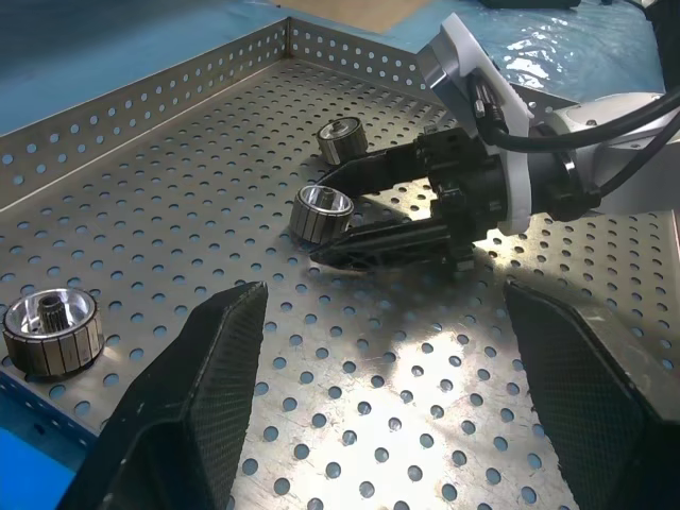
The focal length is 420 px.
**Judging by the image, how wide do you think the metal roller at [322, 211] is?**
about 3.2 centimeters

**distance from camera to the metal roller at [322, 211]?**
about 23.4 centimeters

